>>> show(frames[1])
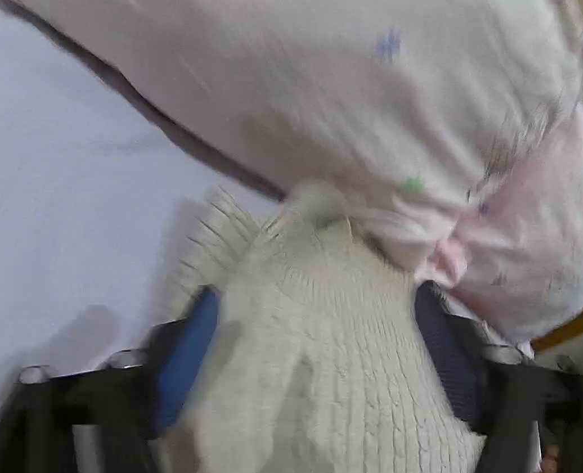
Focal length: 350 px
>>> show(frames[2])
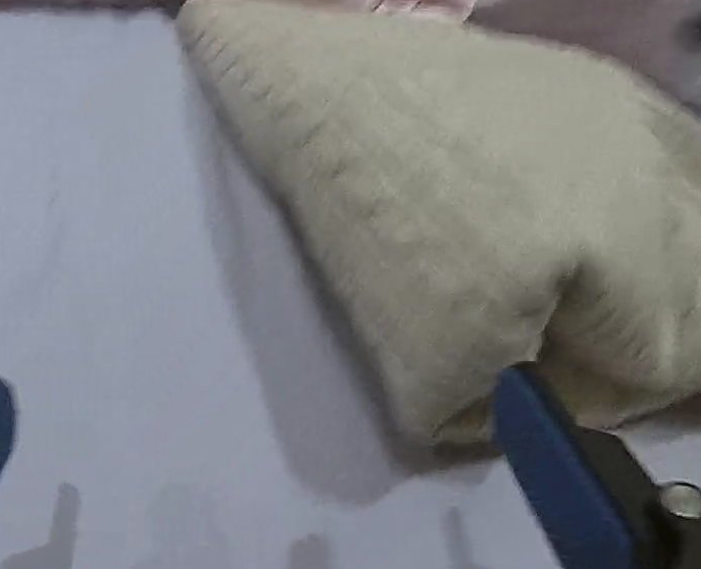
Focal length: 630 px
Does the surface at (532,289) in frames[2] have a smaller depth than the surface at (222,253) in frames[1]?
Yes.
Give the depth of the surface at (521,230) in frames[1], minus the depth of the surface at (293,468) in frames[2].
17 centimeters.
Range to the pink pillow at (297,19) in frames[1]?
About 15 centimeters.
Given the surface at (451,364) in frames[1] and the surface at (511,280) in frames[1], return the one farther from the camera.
The surface at (511,280) in frames[1].
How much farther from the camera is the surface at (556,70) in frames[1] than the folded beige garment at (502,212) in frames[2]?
7 centimeters.
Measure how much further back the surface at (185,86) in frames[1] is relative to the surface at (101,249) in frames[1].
About 3 centimeters.
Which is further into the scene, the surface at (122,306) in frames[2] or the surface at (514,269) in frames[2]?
The surface at (122,306) in frames[2].
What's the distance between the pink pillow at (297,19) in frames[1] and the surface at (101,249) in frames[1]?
About 15 centimeters.
